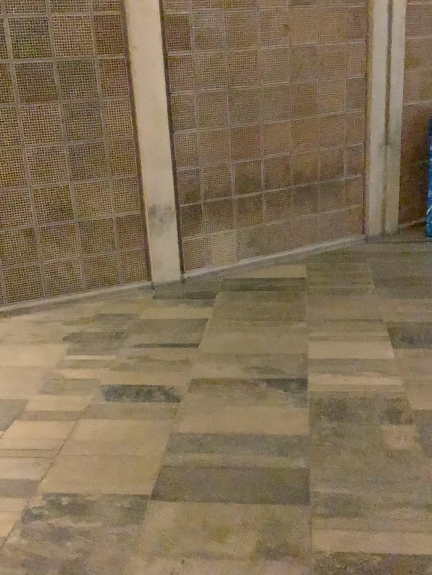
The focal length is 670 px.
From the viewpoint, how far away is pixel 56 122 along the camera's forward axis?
13.8ft

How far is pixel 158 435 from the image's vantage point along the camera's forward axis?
2.97 metres

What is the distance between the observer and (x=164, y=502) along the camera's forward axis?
2.53 m

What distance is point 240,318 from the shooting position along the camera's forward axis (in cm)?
413

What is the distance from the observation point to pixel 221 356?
12.0 feet

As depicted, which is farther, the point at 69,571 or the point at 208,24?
the point at 208,24

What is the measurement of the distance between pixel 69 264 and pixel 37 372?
109 centimetres

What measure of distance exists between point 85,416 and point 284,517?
3.78ft

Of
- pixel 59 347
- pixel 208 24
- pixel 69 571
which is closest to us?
pixel 69 571

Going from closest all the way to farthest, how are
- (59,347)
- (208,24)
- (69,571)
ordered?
(69,571) → (59,347) → (208,24)

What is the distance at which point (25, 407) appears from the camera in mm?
3262

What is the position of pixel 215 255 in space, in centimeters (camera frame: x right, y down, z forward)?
(-1, -24, 494)

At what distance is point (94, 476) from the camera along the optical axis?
2700mm

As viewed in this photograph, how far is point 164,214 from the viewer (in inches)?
183

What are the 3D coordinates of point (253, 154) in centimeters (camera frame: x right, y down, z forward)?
(27, -97, 484)

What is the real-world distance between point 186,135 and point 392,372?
2.18 meters

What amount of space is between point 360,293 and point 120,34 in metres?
2.25

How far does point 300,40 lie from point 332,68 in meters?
0.34

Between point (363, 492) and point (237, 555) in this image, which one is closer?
point (237, 555)

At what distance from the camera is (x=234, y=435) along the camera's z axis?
2925 millimetres

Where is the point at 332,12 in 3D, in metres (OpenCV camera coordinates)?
(0.85, -2.01, 4.80)

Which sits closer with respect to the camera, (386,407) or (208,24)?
(386,407)

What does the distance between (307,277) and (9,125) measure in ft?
7.22
